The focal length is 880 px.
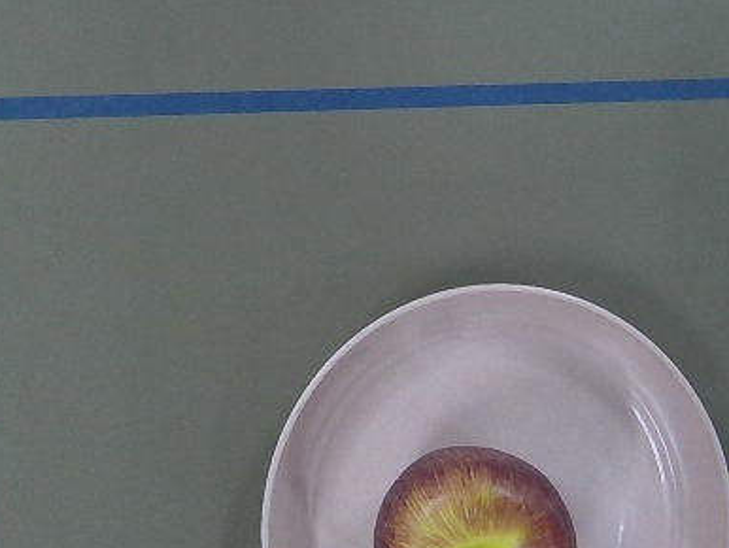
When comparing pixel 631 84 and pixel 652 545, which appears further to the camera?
pixel 631 84

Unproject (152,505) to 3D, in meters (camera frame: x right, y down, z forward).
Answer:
(-0.092, 0.101, 0.387)

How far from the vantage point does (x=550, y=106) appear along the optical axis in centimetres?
41.3

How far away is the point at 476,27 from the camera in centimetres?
41.5

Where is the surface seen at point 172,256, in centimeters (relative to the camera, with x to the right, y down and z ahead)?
(-8.5, -0.8, 39.7)

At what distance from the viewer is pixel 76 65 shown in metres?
0.40

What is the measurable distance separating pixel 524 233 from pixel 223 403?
157 mm

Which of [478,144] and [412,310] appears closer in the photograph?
[412,310]

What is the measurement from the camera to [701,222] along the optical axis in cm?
41.1

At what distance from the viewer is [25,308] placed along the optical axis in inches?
15.43

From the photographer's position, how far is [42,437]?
387 mm

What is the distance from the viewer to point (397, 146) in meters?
0.41

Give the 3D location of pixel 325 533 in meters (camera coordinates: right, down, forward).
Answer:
(-0.017, 0.113, 0.384)

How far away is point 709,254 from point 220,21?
254 millimetres

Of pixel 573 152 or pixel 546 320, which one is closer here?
pixel 546 320

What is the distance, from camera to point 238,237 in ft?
1.31

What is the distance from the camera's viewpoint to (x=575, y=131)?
0.41 m

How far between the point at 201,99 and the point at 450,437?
0.19 meters

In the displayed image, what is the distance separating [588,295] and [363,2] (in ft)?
0.57

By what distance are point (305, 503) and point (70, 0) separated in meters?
0.25

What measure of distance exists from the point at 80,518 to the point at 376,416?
0.13m
